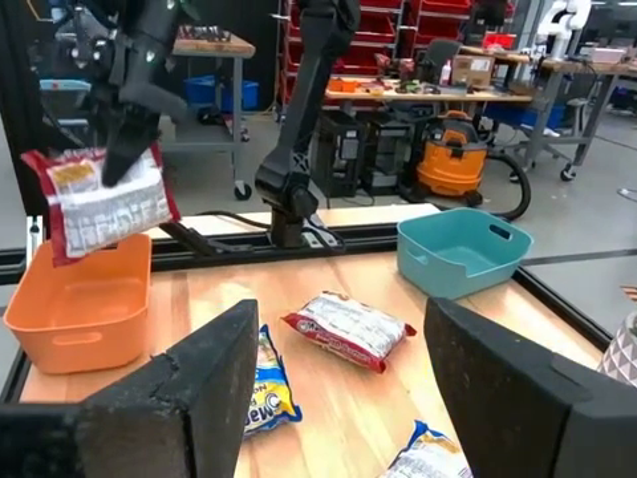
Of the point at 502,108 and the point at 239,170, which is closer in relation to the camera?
the point at 239,170

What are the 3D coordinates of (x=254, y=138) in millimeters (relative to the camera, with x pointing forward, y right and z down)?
(3870, -587, -907)

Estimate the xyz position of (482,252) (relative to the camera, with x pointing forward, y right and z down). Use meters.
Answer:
(0.777, 0.291, 0.025)

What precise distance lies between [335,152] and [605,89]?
2.33 m

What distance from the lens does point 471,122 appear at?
3.30 m

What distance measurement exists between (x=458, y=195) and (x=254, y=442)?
295.5 cm

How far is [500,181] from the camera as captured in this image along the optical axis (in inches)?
140.61

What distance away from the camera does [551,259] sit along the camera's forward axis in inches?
99.66

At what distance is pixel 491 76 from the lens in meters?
3.57

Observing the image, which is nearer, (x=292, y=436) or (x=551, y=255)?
(x=292, y=436)

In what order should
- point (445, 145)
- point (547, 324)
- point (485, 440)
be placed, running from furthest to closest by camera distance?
1. point (445, 145)
2. point (547, 324)
3. point (485, 440)

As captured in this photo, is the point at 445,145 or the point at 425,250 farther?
the point at 445,145

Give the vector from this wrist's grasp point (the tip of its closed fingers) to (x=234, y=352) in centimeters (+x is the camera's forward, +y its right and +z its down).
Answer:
(-3.1, -2.1, 0.2)

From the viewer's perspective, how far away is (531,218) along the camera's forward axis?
3.03m

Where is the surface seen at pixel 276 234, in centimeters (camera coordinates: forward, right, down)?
(72.4, -7.1, -0.8)

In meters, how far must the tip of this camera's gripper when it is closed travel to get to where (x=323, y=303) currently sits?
0.46

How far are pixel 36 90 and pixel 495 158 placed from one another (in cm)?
335.9

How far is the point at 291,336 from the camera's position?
0.56 metres

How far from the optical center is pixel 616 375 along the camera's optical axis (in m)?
0.44

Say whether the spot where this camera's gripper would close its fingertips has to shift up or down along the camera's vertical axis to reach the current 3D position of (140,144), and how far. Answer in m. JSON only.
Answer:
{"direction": "up", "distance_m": 0.116}

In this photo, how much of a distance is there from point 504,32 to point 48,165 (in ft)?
16.17

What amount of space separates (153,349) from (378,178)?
284.8cm

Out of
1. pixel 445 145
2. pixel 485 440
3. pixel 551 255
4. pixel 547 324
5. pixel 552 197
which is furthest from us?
pixel 552 197

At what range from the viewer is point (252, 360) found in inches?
3.71

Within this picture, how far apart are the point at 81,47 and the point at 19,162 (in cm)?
22.3

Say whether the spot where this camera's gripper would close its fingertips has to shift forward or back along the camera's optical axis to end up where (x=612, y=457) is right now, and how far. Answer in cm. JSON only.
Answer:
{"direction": "back", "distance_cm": 5.8}

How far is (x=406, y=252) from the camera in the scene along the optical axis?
0.68m
